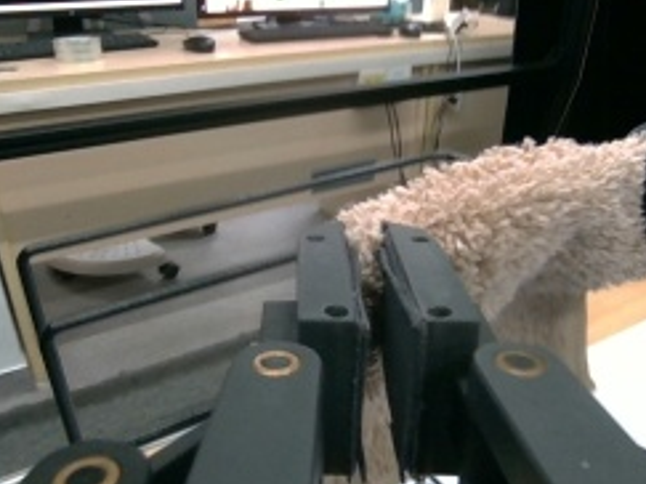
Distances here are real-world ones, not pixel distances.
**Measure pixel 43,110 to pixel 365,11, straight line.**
roughly 1.1 m

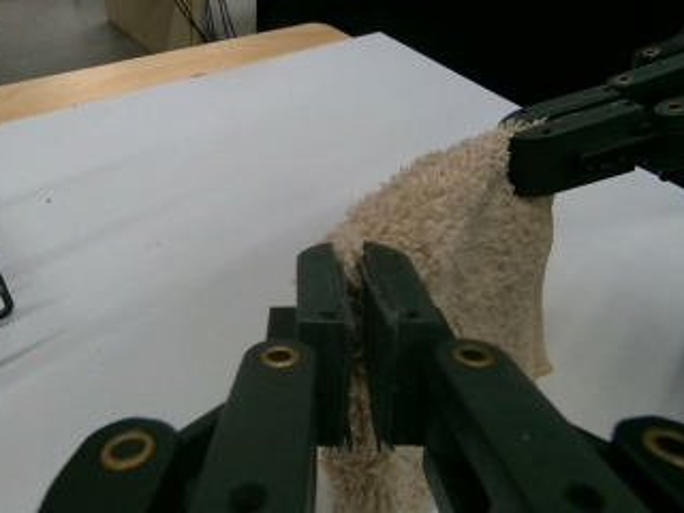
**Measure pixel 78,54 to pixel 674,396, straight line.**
roughly 1.9 m

